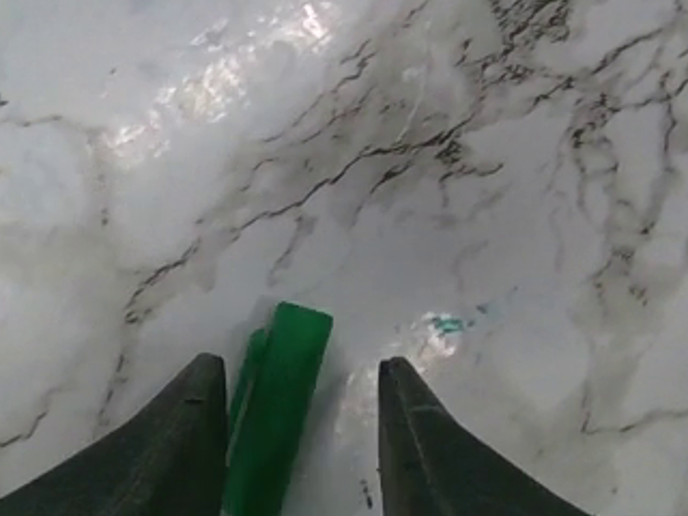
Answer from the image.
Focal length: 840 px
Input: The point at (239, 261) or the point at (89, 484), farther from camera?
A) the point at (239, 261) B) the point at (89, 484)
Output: A) the point at (239, 261)
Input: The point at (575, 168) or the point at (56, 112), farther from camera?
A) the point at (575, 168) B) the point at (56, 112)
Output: A) the point at (575, 168)
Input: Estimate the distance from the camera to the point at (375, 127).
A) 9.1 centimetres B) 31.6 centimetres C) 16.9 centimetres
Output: C) 16.9 centimetres
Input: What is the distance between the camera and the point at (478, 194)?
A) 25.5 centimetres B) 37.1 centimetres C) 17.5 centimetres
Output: C) 17.5 centimetres
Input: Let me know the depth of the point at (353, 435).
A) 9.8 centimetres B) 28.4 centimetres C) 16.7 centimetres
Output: C) 16.7 centimetres
